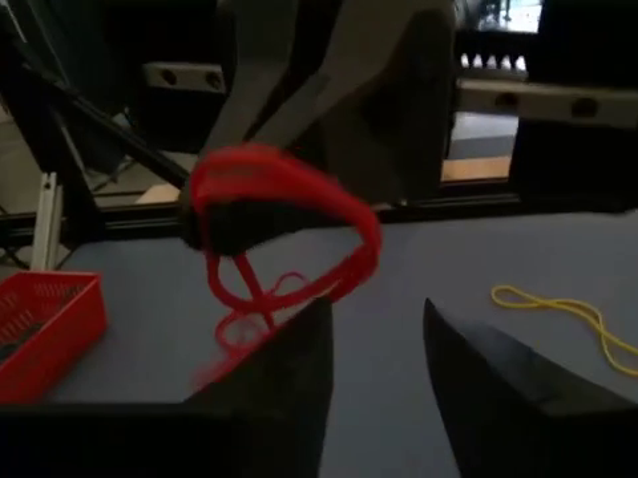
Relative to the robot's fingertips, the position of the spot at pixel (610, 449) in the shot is lower.
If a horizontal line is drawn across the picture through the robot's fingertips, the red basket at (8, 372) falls below it.
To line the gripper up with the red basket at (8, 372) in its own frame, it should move 26.7 centimeters left and 15.4 centimeters down.
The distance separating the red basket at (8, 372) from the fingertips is 35.6 centimeters.
